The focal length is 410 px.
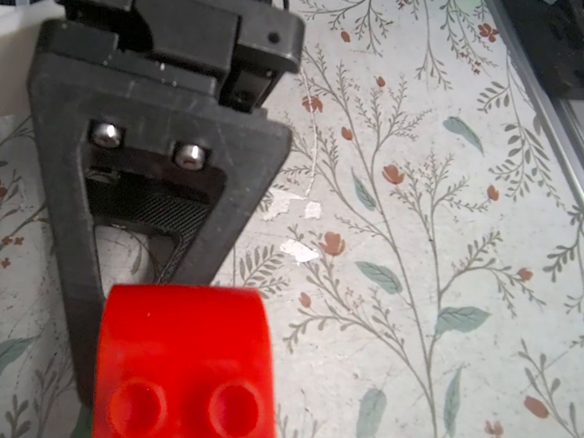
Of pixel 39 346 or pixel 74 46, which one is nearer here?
pixel 74 46

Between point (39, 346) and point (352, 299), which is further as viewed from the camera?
point (352, 299)

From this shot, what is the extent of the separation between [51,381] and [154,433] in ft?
0.355

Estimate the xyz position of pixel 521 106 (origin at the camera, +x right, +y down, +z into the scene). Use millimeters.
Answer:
(133, -64, 307)

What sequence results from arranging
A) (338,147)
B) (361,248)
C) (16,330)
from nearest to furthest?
(16,330)
(361,248)
(338,147)

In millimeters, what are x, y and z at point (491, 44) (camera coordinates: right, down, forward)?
(124, -107, 326)

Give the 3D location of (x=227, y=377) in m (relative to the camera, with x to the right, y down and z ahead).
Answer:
(-0.011, 0.026, 0.071)

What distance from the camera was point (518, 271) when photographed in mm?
249

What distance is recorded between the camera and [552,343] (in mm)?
236

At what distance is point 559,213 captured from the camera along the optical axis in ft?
0.909

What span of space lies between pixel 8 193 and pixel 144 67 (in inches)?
4.42

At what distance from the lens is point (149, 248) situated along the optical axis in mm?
180

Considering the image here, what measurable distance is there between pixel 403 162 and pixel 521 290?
8.2 centimetres

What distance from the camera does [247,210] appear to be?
117 millimetres

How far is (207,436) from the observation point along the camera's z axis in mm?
66

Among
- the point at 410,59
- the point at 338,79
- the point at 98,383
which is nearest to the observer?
the point at 98,383

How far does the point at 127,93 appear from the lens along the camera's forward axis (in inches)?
3.93

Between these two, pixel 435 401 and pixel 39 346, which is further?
pixel 435 401

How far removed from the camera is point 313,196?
8.81 inches

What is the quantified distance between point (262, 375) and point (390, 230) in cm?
16.8

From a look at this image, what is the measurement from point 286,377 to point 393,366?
50 millimetres

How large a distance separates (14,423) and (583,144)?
34.1 cm

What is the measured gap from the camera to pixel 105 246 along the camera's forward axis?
17.2cm
